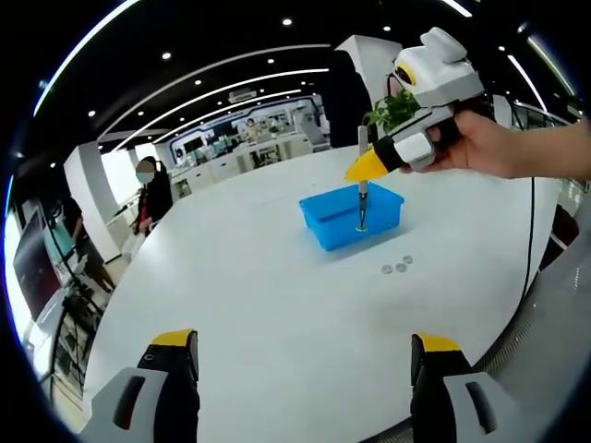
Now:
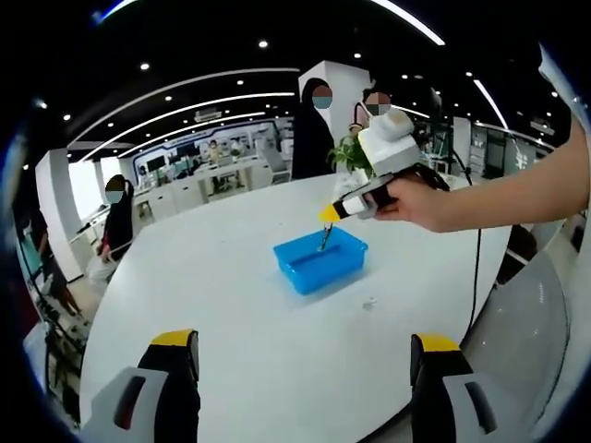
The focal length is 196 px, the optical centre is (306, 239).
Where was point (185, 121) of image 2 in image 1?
[219, 103]
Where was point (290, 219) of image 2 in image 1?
[324, 180]
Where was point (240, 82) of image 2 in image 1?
[271, 61]
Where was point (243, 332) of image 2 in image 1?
[255, 289]
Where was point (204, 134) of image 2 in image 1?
[241, 114]
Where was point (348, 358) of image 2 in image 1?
[371, 327]
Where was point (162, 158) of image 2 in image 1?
[198, 139]
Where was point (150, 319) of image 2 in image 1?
[168, 279]
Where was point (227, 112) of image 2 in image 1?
[262, 91]
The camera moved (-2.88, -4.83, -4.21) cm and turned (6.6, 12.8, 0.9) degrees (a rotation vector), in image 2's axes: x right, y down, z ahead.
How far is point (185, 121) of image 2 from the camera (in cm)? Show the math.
Match in image 1: (219, 103)
Lens distortion: too large to triangulate
Estimated depth ≈ 372.7 cm
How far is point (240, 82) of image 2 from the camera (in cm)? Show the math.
Match in image 1: (271, 61)
Lens distortion: too large to triangulate
Estimated depth ≈ 274.5 cm
